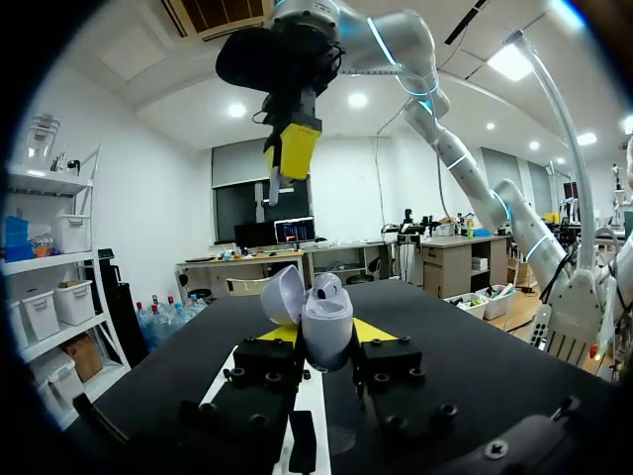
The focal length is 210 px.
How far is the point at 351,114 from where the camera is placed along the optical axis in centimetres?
234.8

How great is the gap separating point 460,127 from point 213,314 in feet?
11.85

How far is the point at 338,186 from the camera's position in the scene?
2.91 meters

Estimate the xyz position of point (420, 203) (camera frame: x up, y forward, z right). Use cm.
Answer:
(56.9, 283.7, 140.5)

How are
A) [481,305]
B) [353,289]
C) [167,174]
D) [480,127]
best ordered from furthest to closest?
[480,127], [167,174], [481,305], [353,289]

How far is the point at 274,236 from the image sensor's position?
2.63m

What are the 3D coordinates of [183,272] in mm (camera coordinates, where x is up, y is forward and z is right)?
(-413, 2296, -1908)

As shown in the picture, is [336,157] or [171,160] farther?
[336,157]

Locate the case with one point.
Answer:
(326,315)

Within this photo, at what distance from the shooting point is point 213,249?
283.5cm

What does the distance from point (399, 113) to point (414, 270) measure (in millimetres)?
2054

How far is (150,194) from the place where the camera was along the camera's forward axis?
5.561 feet

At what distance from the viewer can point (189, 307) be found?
147.0cm

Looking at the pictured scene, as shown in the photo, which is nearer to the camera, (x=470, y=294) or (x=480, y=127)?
(x=470, y=294)

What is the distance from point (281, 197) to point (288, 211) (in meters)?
0.24

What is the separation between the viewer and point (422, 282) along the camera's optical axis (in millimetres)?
1994

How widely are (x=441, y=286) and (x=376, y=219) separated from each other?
150.5 centimetres

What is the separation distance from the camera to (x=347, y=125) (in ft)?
8.64
